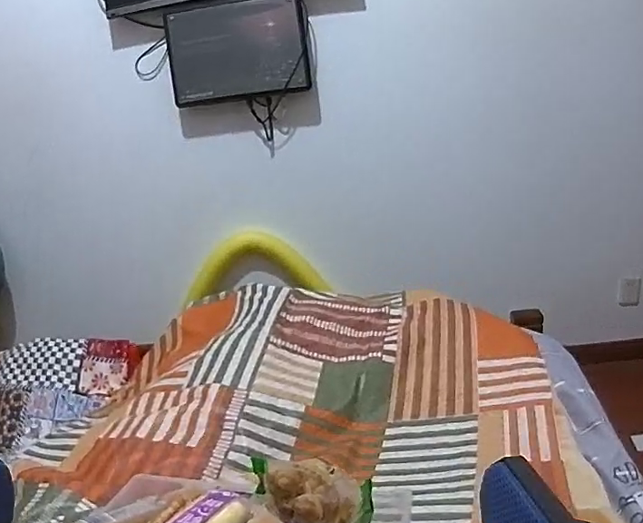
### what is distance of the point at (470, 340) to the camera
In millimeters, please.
817

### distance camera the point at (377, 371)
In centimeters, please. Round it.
79

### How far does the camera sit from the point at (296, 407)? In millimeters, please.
724

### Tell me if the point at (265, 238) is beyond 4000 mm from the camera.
Nope

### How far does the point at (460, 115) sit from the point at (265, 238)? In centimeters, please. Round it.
70

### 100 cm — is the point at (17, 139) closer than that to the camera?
Nope

